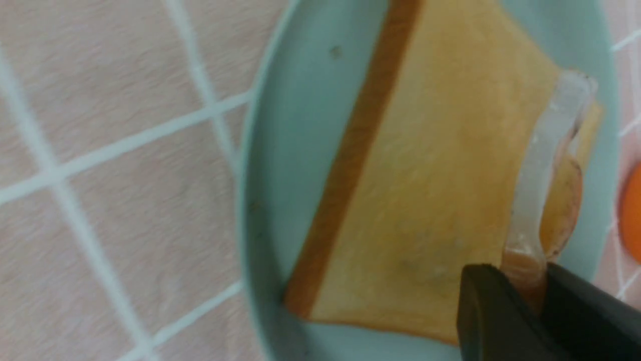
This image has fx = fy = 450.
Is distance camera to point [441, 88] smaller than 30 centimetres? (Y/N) Y
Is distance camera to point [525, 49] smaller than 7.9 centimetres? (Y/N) N
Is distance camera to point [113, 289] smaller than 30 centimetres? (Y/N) Y
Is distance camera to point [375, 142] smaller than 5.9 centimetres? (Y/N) N
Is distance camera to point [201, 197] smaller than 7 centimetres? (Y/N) N
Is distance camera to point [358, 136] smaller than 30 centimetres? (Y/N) Y
